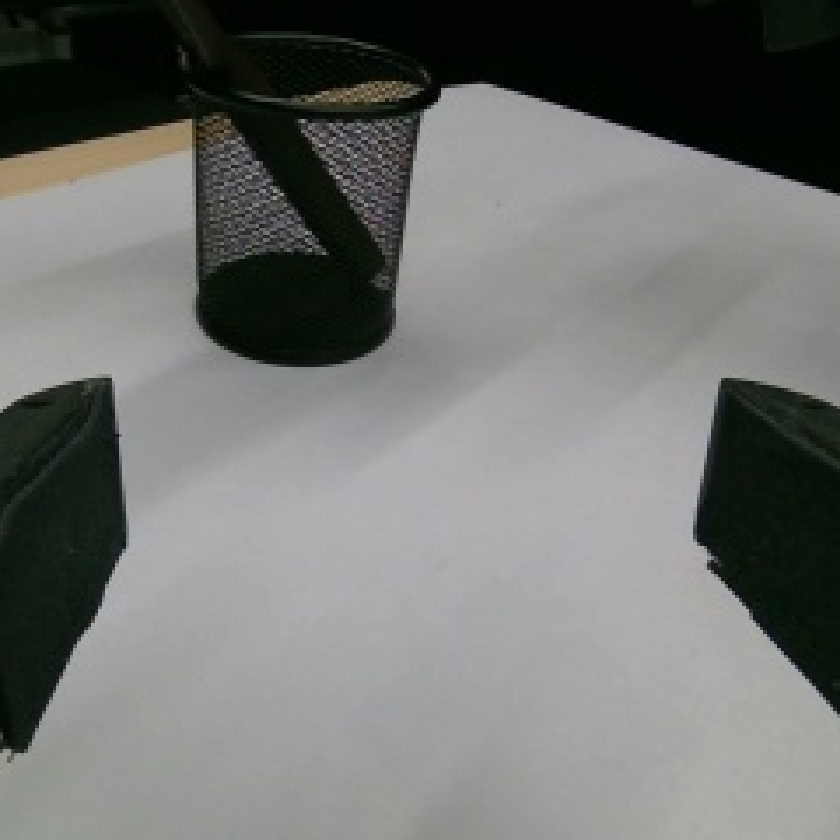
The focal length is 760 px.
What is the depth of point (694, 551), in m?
0.240
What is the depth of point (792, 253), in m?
0.435
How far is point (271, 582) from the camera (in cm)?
21.4
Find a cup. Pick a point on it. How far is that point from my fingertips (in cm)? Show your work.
Where the fingertips would meet: at (430, 433), depth ≈ 11.2 cm
Cup: at (306, 134), depth ≈ 23.7 cm
Forward = object depth - fingertip depth = 23.7 - 11.2 = 12.5 cm
Right of the fingertips ≈ -2.8 cm
Down from the fingertips ≈ -9.1 cm
Distance = sqrt(forward^2 + right^2 + down^2) = sqrt(12.5^2 + (-2.8)^2 + (-9.1)^2) = 15.7 cm
